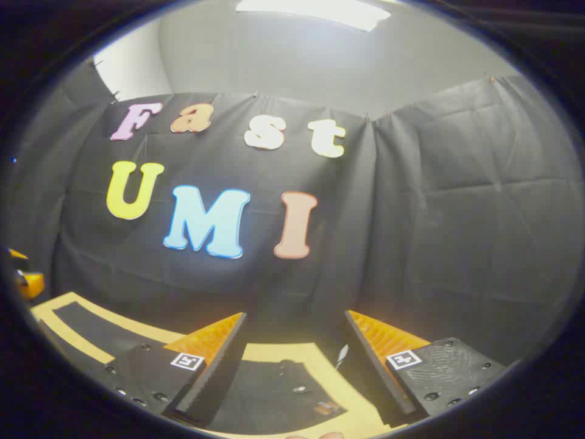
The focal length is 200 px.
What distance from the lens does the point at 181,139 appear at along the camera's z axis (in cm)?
66.6

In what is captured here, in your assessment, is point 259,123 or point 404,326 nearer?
point 404,326

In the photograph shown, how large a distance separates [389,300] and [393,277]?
0.11 meters

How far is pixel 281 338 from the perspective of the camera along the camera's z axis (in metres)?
0.70

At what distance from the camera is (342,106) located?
91.5cm

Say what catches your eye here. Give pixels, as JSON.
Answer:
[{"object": "waist", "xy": [278, 393]}]

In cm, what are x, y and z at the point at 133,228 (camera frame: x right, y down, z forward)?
(-63.2, 3.7, 58.8)

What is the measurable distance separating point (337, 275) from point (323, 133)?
0.76 metres

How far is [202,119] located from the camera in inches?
27.37

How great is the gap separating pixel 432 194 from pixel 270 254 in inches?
26.77

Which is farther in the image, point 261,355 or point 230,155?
point 230,155

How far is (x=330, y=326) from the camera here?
782mm

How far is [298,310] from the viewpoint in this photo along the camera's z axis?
74.3cm

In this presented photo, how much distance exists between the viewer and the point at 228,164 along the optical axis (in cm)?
73.2

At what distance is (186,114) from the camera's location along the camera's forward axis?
0.66 m

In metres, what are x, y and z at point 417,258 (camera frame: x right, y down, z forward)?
(0.460, 0.162, 0.604)

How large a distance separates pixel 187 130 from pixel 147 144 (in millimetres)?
188
